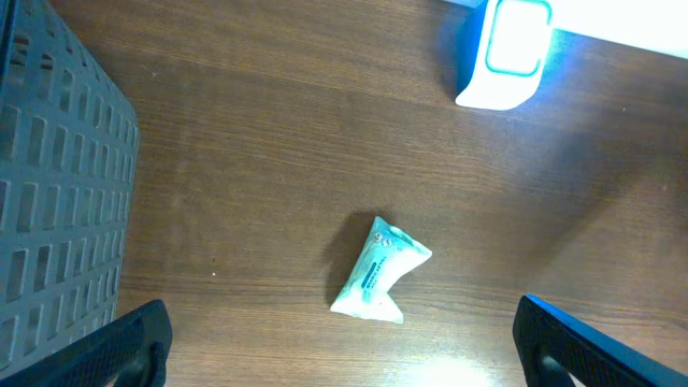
direct distance the bin at pixel column 54, row 194–the spot at column 411, row 46 - 41.9 cm
distance from camera to the spot at column 646, row 183 - 52.7 cm
distance from the spot at column 342, row 161 to the spot at column 243, row 257 - 16.8 cm
range to the bin at pixel column 54, row 194 - 21.5 cm
viewer distance to the spot at column 243, row 257 - 41.5 cm
the spot at column 173, row 37 to the spot at column 111, row 97 dist - 16.2 cm
deeper of the spot at column 173, row 37 and the spot at column 500, row 180 - The spot at column 500, row 180
